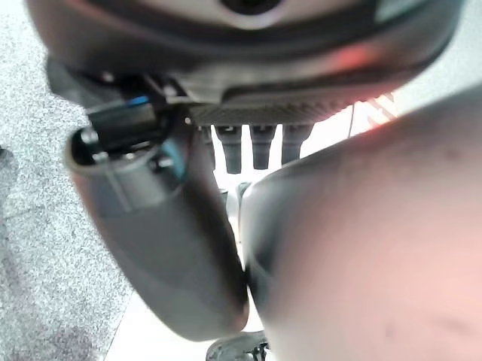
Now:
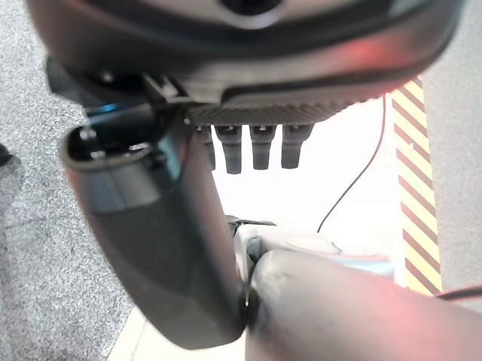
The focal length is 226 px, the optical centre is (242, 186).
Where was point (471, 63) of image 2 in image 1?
hidden
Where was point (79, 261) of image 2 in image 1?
[81, 243]
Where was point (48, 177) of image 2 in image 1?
[42, 166]
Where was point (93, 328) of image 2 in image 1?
[101, 303]
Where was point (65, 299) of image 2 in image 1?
[71, 280]
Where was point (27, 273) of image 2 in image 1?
[31, 259]
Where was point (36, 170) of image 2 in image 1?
[29, 161]
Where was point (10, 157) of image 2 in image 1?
[3, 151]
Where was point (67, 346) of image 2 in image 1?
[77, 323]
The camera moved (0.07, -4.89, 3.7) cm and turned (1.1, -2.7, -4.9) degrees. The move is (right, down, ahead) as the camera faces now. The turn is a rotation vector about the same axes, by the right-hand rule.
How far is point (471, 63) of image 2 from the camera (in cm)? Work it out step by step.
Match in image 1: hidden, so can't triangulate
Estimated depth ≈ 56.4 cm
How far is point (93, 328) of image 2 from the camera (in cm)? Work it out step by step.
Match in image 1: (101, 303)
Lens distortion: small
Corrected for the turn = (101, 303) rotated by (-1.1, 2.7, 4.9) degrees = (105, 293)
Shift in y = 293 − 328 = -35 px
Pixels from centre = 293 − 186 = 107 px
Depth = (focal length × move down − pixels from centre × move ahead) ÷ shift = (226 × (-4.89) − 107 × 3.7) ÷ (-35) = (-1105.14 − 395.9) ÷ (-35) = -1501.04 ÷ (-35) = 42.9 cm
